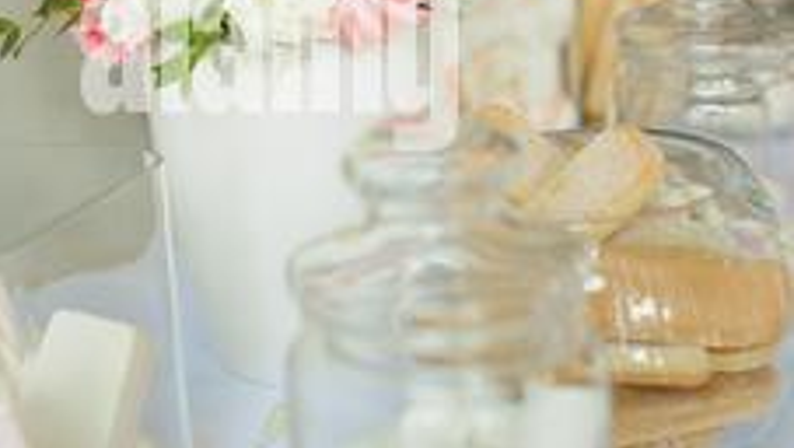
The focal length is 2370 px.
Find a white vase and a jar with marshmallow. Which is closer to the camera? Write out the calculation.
White vase: at (271, 176), depth ≈ 110.8 cm
Jar with marshmallow: at (452, 418), depth ≈ 82.7 cm
Compare the depths: 82.7 < 110.8
Closer: jar with marshmallow
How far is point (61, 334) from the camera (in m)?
0.94
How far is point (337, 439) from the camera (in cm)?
85.5
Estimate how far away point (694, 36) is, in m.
1.25
